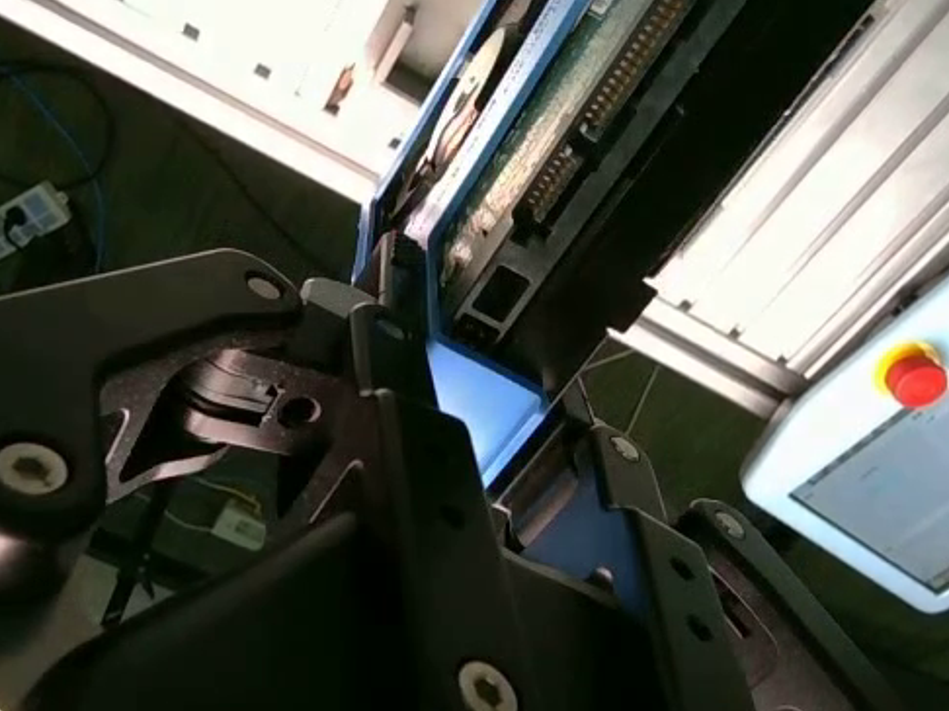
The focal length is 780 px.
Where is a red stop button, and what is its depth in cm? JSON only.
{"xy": [916, 379], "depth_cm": 42.7}
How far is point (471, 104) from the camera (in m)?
0.190
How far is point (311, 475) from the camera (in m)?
0.113
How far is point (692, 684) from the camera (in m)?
0.079
